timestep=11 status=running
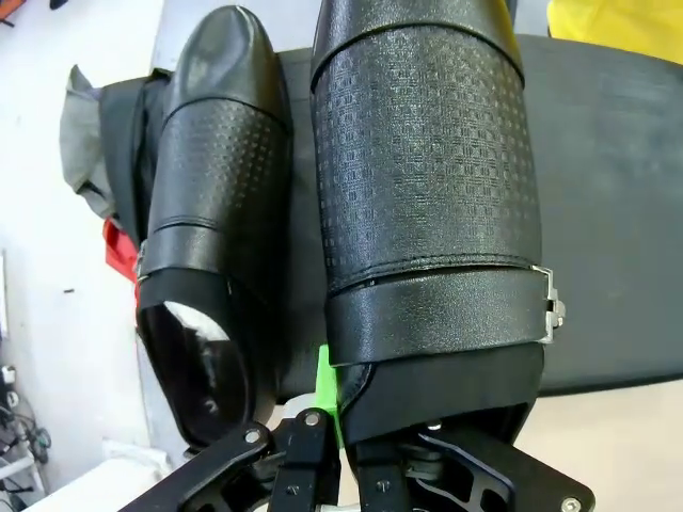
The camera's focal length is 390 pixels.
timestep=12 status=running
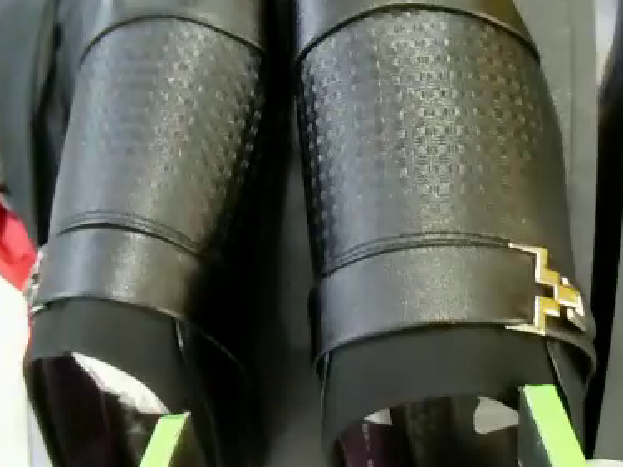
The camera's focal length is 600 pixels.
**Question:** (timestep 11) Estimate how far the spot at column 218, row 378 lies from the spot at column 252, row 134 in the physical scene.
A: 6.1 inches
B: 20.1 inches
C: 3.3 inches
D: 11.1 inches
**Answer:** A

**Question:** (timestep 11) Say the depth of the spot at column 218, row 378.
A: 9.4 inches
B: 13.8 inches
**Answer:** A

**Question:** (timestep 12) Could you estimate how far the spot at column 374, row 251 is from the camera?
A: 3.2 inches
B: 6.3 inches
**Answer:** B

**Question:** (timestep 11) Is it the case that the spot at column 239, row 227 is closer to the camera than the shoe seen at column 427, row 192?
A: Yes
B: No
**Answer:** B

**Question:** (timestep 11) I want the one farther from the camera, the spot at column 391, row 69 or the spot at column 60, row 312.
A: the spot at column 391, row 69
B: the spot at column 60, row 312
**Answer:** B

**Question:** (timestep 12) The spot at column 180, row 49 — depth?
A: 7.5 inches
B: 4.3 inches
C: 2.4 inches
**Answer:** A

